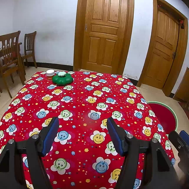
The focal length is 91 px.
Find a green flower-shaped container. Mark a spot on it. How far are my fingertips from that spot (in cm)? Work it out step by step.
Where the fingertips would meet: pixel (83, 118), depth: about 13.1 cm
Green flower-shaped container: pixel (63, 80), depth: about 37.5 cm
Forward = object depth - fingertip depth = 37.5 - 13.1 = 24.4 cm
Right of the fingertips: about -8.8 cm
Down from the fingertips: about -9.6 cm
Distance = sqrt(forward^2 + right^2 + down^2) = sqrt(24.4^2 + (-8.8)^2 + (-9.6)^2) = 27.7 cm
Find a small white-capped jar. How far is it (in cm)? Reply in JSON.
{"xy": [50, 74], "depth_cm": 39.5}
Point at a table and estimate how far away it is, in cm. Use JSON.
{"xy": [79, 100], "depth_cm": 30.9}
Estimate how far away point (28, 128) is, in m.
0.202
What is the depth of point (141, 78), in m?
1.483
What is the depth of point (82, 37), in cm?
152.7
